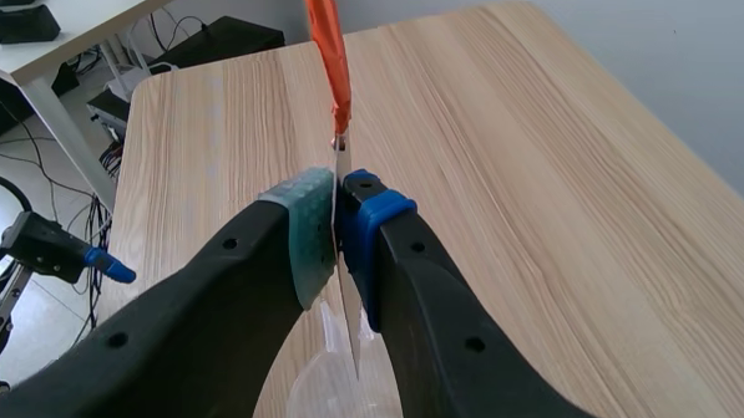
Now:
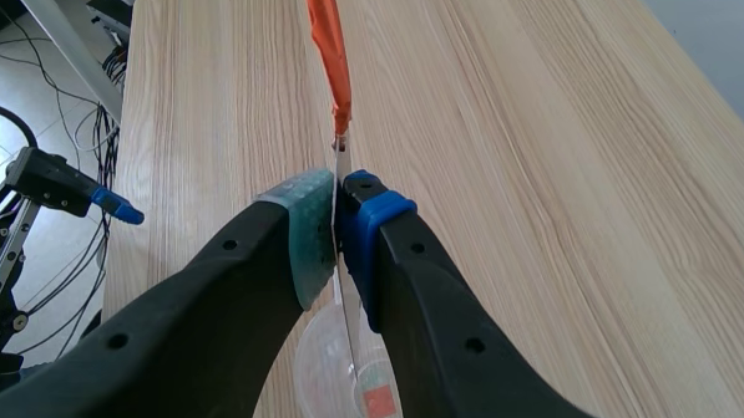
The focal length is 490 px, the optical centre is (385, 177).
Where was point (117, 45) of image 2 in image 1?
[114, 140]
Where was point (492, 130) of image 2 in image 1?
[475, 188]
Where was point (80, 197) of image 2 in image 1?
[73, 259]
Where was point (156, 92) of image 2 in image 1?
[151, 171]
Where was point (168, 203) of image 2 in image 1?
[160, 274]
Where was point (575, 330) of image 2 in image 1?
[573, 377]
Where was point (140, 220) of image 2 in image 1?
[132, 279]
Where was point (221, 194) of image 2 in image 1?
hidden
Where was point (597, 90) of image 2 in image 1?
[572, 147]
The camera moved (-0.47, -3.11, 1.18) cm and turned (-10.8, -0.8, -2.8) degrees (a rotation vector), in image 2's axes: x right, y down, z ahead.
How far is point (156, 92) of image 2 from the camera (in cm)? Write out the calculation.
Match in image 1: (151, 171)
Lens distortion: small
With the camera's turn undone = (151, 171) rotated by (10.8, 0.8, 2.8) degrees = (157, 66)
Shift in y = 66 − 92 = -26 px
Pixels from centre = 66 − 177 = -111 px
Depth = (focal length × move down − pixels from centre × move ahead) ÷ shift = (490 × (-3.11) − (-111) × 1.18) ÷ (-26) = (-1523.9 − (-130.98)) ÷ (-26) = -1392.92 ÷ (-26) = 53.6 cm
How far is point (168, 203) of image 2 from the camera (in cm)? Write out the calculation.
Match in image 1: (160, 274)
Lens distortion: small
With the camera's turn undone = (160, 274) rotated by (10.8, 0.8, 2.8) degrees = (170, 170)
Shift in y = 170 − 203 = -33 px
Pixels from centre = 170 − 177 = -7 px
Depth = (focal length × move down − pixels from centre × move ahead) ÷ shift = (490 × (-3.11) − (-7) × 1.18) ÷ (-33) = (-1523.9 − (-8.26)) ÷ (-33) = -1515.64 ÷ (-33) = 45.9 cm
